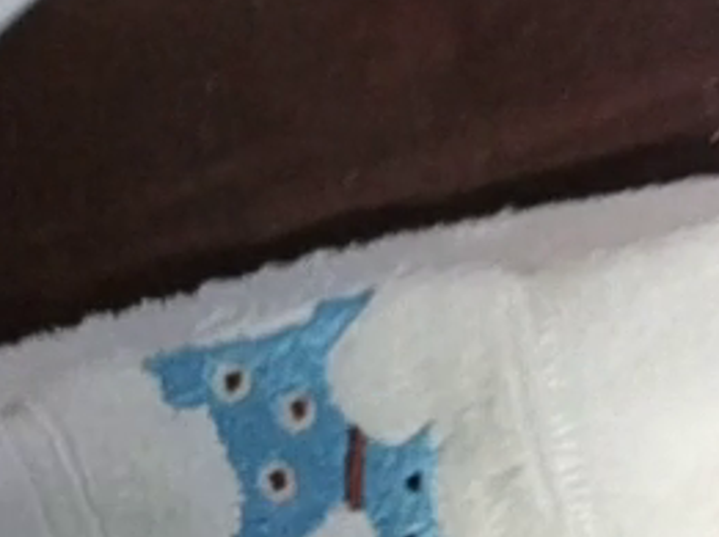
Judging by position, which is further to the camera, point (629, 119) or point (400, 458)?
point (629, 119)

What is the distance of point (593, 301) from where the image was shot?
128mm

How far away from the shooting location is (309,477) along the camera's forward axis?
11.7 centimetres

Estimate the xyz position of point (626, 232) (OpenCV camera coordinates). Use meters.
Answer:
(0.040, -0.005, 0.135)

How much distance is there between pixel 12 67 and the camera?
0.119m

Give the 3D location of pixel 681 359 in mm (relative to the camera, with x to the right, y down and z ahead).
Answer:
(49, 14, 134)

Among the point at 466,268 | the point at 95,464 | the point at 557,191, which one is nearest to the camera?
the point at 95,464

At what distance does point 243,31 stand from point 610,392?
74mm

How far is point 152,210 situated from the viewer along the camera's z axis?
126 mm

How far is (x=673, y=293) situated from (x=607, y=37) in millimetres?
47

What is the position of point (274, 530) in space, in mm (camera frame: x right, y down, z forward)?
(-11, 33, 115)

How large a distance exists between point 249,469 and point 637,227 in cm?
6.8

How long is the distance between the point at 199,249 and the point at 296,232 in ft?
0.047

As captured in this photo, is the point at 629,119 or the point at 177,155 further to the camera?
the point at 629,119

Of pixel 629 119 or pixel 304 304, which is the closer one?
pixel 304 304

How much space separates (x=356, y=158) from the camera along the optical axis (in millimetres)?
136

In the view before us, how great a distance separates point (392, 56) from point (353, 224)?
0.026 metres

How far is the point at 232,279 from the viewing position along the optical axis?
13.0cm

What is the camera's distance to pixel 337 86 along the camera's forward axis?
5.30 inches

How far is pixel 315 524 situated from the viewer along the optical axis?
0.117 metres

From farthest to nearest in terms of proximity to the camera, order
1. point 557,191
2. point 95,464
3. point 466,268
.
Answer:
point 557,191, point 466,268, point 95,464

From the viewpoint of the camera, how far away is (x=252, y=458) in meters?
0.114

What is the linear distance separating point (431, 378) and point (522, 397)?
1.4 cm
